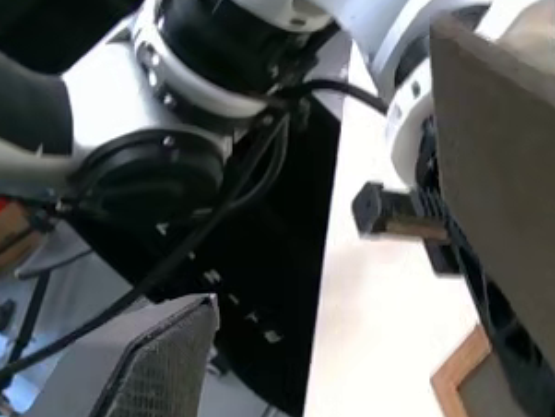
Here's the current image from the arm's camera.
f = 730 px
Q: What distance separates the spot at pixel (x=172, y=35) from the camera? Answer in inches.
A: Approximately 12.2 inches.
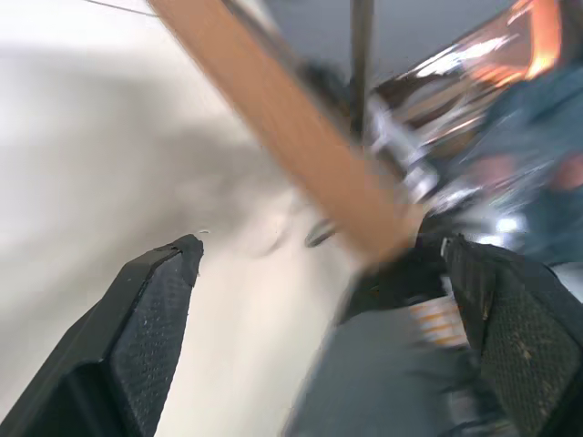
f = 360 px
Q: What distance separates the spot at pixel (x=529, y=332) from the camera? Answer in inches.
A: Approximately 2.6 inches.
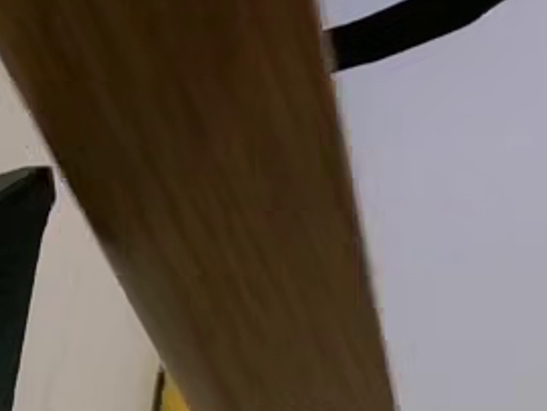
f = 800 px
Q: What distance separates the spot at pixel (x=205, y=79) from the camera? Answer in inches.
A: Approximately 3.0 inches.
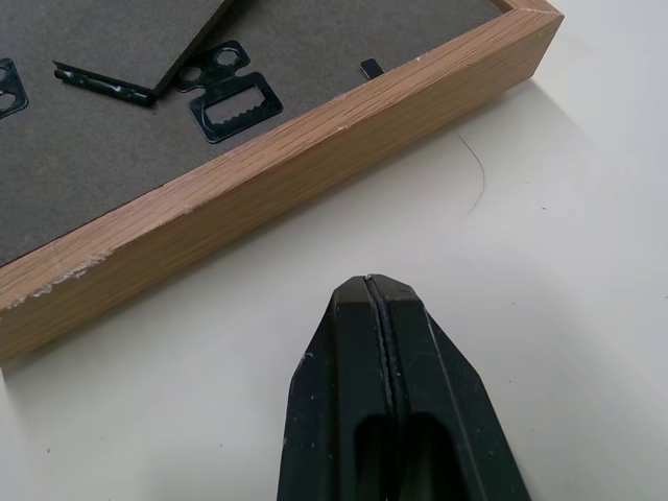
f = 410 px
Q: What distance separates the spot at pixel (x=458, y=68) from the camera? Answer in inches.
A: Approximately 4.3 inches.
